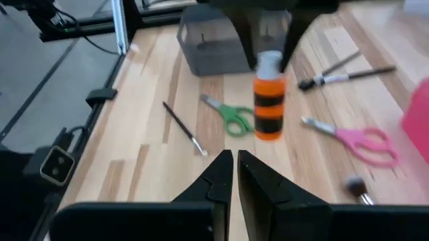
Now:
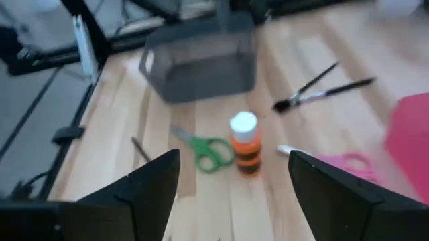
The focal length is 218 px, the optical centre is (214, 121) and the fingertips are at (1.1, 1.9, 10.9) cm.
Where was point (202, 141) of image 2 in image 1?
[230, 109]
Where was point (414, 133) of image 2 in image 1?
out of view
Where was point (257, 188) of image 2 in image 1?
[280, 150]
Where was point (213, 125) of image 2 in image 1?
[241, 96]
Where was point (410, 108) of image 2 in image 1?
out of view
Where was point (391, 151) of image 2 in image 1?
[408, 131]
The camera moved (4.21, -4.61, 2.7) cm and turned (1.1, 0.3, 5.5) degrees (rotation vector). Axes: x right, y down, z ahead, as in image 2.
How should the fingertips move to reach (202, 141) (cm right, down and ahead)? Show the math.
Match in image 1: (230, 109)
Lens distortion: small
Corrected for the turn = (230, 109) rotated by (-1.1, -0.3, -5.5) degrees = (228, 112)
Parallax in y = 112 - 141 = -29 px
Pixels from centre = 112 - 121 = -9 px
Depth = (focal length * move down - pixels from centre * move ahead) / parallax = (218 * (-4.61) - (-9) * 2.7) / (-29) = (-1004.98 - (-24.3)) / (-29) = -980.68 / (-29) = 33.8 cm
Right of the camera = (x - centre x) * depth / focal length = (202 - 214) * 33.8 / 218 = -1.9 cm
Down from the camera = (y - centre y) * depth / focal length = (141 - 121) * 33.8 / 218 = 3.1 cm
Offset = (right, down, depth) - fingertips = (-1.9, 3.1, 33.8) - (1.1, 1.9, 10.9) = (-3.0, 1.2, 22.9) cm
Between the fingers? no
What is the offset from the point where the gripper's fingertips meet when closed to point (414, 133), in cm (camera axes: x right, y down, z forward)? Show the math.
Match in image 1: out of view, so can't triangulate
Depth: about 21.8 cm
Right of the camera: about 20.2 cm
Down from the camera: about 1.2 cm
Offset = (right, down, depth) - fingertips = (20.2, 1.2, 21.8) - (1.1, 1.9, 10.9) = (19.1, -0.7, 10.9) cm
Between the fingers? no
